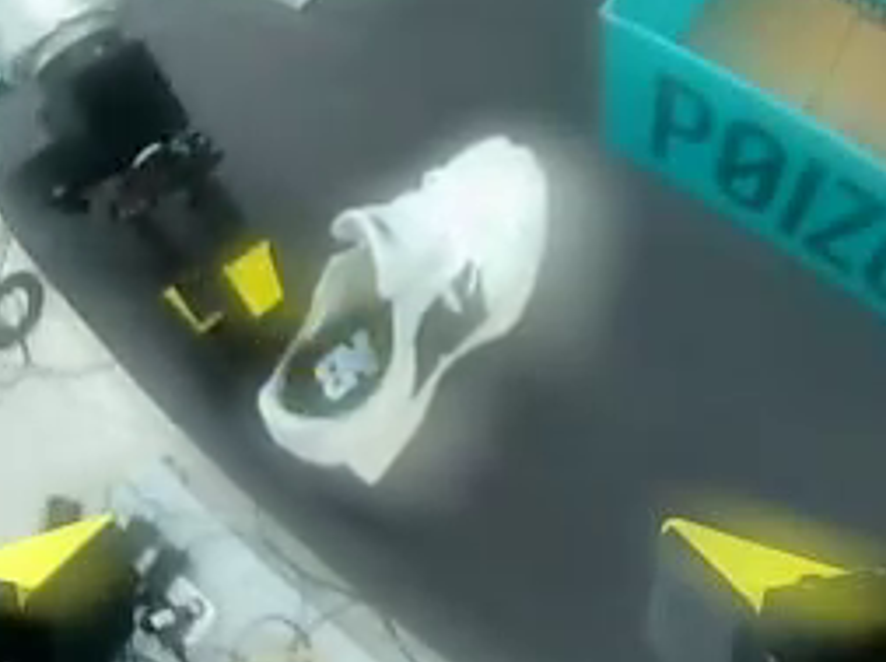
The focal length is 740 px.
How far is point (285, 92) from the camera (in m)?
0.709
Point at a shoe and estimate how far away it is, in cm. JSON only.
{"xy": [435, 271], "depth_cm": 48.9}
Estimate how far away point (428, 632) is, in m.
0.480
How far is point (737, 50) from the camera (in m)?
0.599
